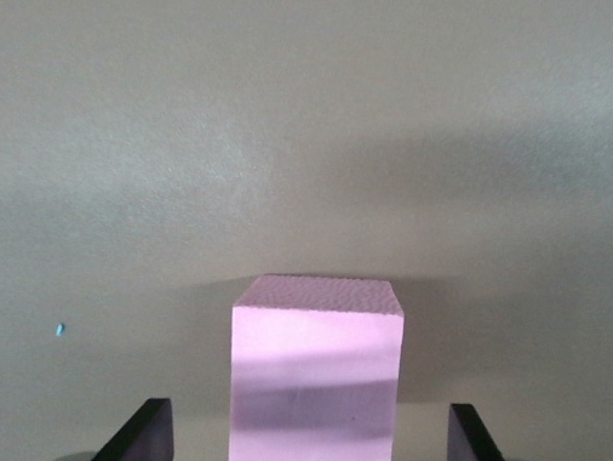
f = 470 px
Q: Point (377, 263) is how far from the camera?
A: around 8.6 inches
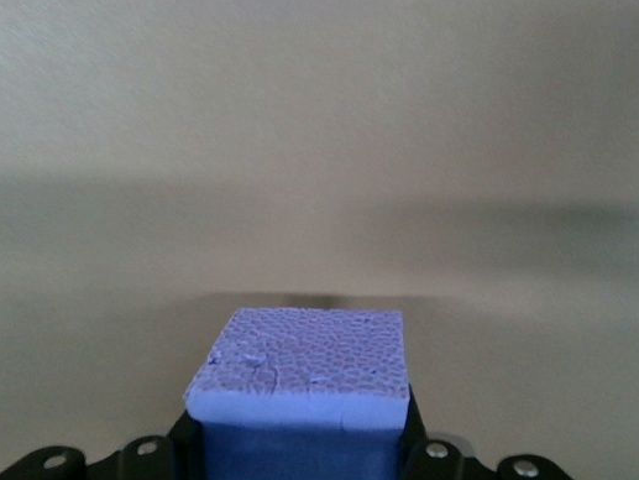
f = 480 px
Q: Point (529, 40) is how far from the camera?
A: around 7.8 inches
